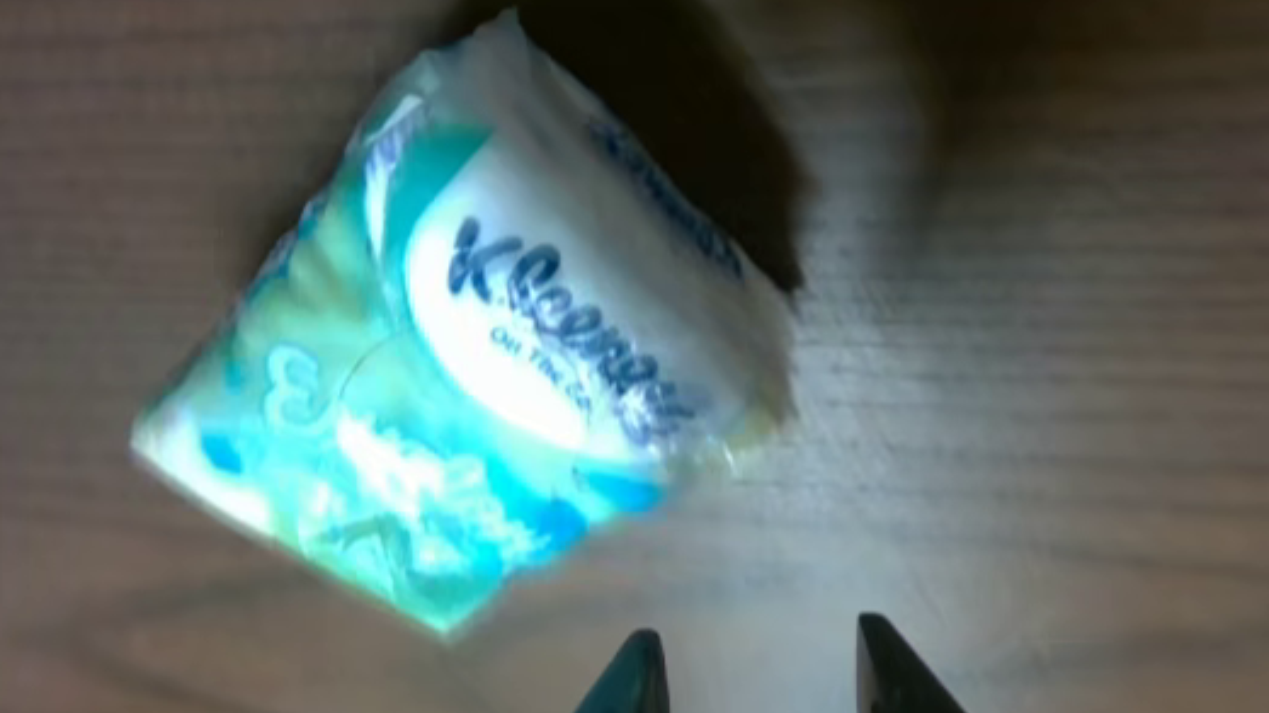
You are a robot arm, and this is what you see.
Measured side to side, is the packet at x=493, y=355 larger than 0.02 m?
Yes.
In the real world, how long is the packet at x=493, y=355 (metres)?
0.065 m.
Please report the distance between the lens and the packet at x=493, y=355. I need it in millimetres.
76 mm.
